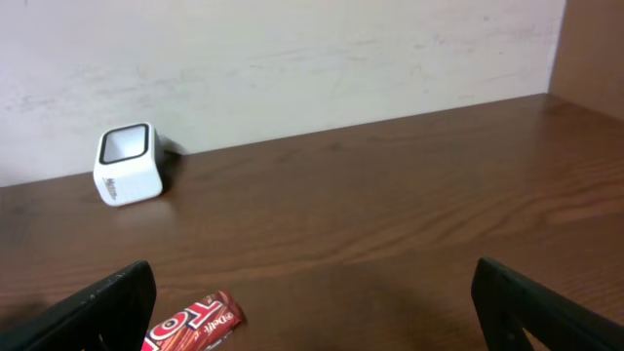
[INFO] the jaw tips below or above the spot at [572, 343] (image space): Above
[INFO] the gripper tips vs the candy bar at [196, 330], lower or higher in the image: Higher
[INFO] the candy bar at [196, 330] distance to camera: 0.250 meters
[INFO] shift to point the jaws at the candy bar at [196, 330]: Left: 0.090 meters / down: 0.146 meters
